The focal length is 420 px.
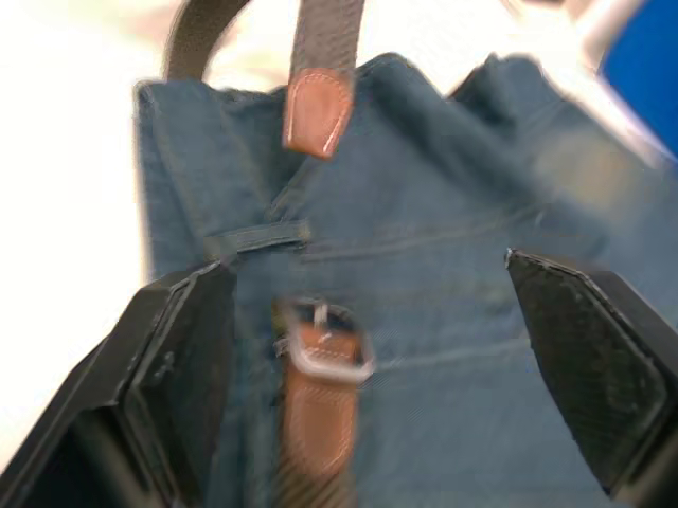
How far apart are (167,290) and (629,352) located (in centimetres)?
7.6

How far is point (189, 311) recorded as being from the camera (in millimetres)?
71

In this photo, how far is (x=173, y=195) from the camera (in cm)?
20.7

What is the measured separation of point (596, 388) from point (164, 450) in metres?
0.071

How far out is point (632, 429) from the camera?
0.205 ft

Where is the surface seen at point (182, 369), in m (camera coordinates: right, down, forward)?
(-0.024, 0.019, 0.066)

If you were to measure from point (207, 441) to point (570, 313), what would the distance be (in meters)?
0.070

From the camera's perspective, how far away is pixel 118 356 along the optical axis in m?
0.061

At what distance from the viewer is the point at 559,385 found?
81mm

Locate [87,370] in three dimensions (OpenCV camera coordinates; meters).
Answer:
(-0.036, 0.018, 0.060)

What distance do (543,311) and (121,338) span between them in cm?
8.0

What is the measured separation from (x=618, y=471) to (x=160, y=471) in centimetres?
7.3

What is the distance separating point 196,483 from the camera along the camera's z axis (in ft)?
0.228

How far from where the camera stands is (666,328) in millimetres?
64

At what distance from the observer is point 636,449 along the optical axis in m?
0.062

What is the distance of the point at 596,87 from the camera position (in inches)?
21.14

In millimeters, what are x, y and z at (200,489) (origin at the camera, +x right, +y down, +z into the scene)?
(-23, 41, 71)

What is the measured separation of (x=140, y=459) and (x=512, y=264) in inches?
3.43
